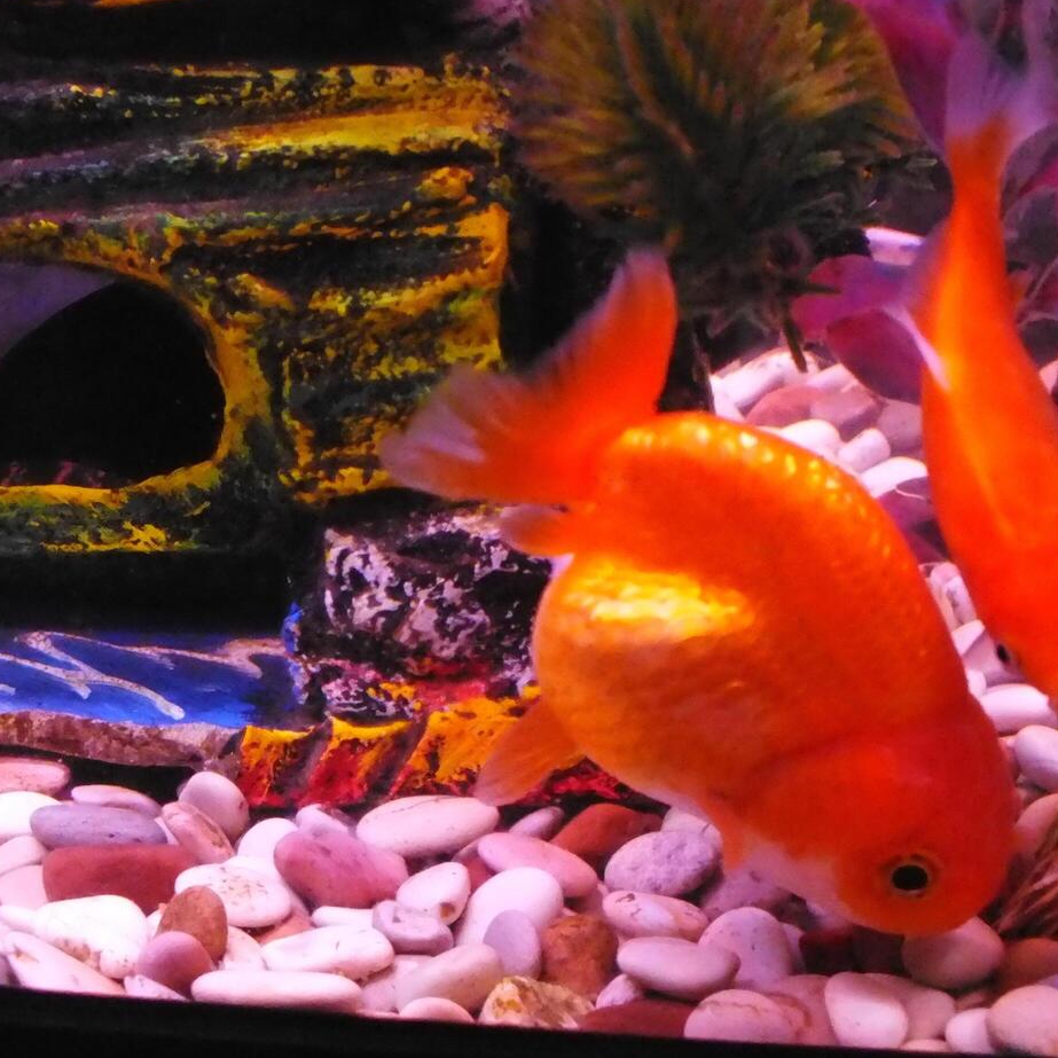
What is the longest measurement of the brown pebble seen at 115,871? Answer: Approximately 2.5 cm.
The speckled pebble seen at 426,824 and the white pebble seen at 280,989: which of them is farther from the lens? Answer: The speckled pebble.
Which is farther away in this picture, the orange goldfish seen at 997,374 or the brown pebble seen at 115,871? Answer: The brown pebble.
